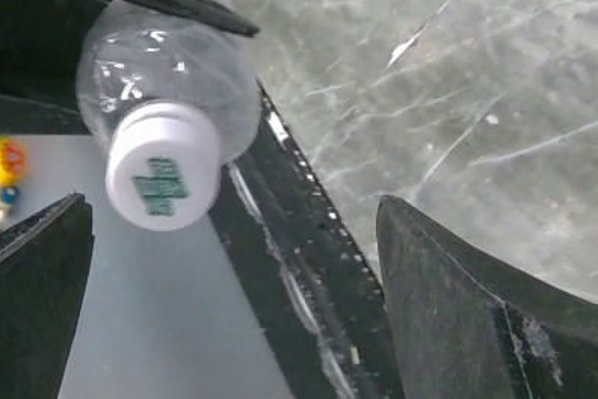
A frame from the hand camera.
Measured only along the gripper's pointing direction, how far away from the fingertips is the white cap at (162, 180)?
0.4 inches
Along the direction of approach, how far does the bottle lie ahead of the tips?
1.7 inches
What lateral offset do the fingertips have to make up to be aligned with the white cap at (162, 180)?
left 0.8 inches
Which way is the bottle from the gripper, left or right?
left
